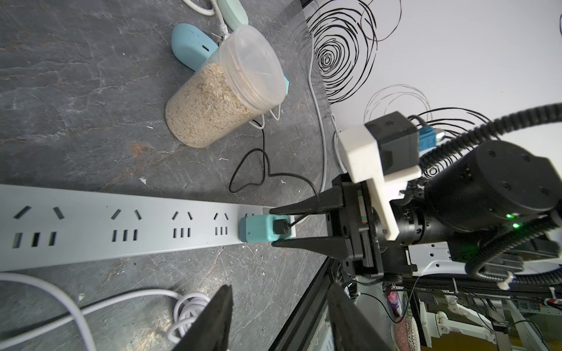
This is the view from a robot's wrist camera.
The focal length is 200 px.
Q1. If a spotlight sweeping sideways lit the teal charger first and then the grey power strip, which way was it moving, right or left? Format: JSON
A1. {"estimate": "left"}

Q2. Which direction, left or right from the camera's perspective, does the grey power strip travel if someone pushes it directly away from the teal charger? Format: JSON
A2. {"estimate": "left"}

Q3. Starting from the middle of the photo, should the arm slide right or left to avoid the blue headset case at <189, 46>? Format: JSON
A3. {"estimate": "right"}

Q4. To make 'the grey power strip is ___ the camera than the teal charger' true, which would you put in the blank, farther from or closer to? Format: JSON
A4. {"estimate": "closer to"}

